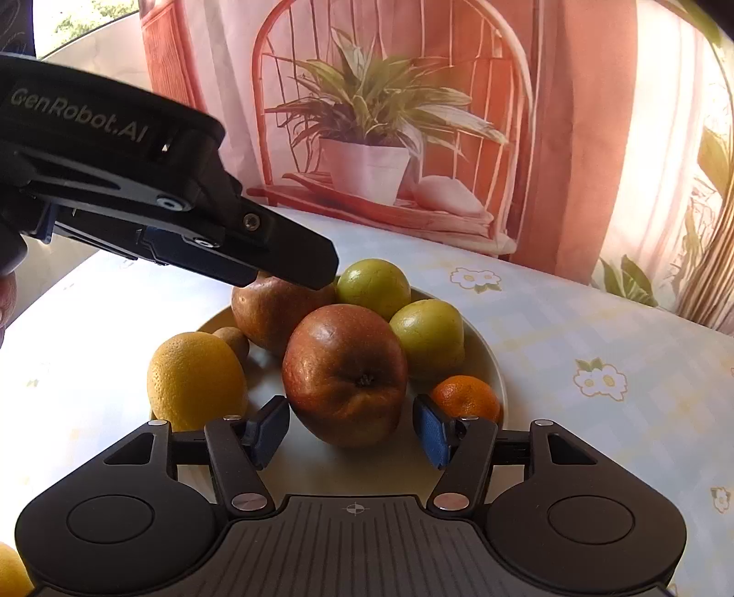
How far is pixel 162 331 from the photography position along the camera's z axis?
0.26 meters

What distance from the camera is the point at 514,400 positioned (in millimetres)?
186

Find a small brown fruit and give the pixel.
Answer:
(234, 341)

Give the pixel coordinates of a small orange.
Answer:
[466,397]

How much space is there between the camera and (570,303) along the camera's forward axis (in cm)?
24.7

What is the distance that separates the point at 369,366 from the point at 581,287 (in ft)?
0.87

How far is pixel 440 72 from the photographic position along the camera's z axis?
11.59 inches

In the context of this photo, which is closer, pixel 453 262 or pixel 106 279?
pixel 453 262

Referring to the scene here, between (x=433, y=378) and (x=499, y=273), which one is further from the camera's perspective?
(x=499, y=273)

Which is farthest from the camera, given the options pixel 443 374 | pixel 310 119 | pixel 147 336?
pixel 310 119

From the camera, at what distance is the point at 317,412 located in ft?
0.38

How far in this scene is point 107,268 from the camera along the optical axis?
0.36 m

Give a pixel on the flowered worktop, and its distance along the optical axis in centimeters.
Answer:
(596, 329), 22.1 centimeters

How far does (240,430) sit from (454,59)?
0.39 meters

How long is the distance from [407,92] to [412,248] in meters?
0.19

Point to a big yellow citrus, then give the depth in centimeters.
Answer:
(196,381), 15.1 centimeters

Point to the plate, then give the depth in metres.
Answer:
(492, 367), 0.171 metres

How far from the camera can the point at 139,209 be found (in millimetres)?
66

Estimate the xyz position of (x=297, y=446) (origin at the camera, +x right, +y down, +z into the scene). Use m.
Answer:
(-0.029, 0.067, 0.173)

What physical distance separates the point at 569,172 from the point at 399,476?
354 millimetres

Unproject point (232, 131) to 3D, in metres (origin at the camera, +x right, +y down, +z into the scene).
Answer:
(-0.208, -0.331, 0.506)

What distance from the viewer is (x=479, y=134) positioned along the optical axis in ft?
1.06
